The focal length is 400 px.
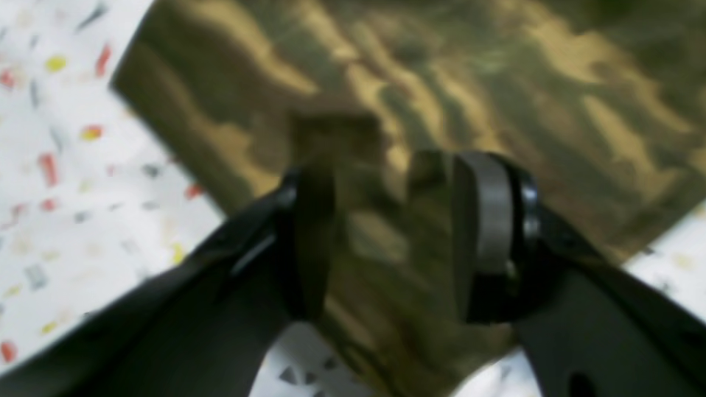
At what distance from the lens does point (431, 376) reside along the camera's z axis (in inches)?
7.38

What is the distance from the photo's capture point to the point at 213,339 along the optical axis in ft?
0.246

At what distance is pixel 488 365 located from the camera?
0.189m

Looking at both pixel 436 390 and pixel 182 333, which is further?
pixel 436 390

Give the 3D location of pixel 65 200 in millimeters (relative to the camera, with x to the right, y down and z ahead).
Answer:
(-159, 2, 245)

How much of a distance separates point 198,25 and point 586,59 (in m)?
0.168

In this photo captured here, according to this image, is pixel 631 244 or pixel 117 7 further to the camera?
pixel 117 7

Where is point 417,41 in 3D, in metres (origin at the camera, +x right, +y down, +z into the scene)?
(0.030, -0.072, 0.183)

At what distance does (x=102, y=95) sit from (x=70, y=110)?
0.021 m

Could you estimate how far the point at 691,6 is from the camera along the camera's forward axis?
0.154 m

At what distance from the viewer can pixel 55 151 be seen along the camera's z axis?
24.6cm

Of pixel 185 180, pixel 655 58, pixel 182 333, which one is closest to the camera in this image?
pixel 182 333

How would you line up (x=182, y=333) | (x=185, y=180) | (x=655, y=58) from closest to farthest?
(x=182, y=333)
(x=655, y=58)
(x=185, y=180)

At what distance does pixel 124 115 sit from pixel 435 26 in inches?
6.87

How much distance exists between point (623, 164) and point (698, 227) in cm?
6.0

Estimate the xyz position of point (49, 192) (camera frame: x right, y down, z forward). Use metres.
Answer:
(-0.168, -0.003, 0.246)

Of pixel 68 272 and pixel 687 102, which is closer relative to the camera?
pixel 687 102

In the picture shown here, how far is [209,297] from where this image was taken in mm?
74

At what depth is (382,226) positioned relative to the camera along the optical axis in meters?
0.182

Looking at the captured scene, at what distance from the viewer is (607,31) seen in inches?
6.68

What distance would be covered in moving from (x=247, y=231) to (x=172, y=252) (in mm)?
162

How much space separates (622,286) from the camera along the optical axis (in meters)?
0.062

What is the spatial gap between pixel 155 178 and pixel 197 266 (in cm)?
17.8
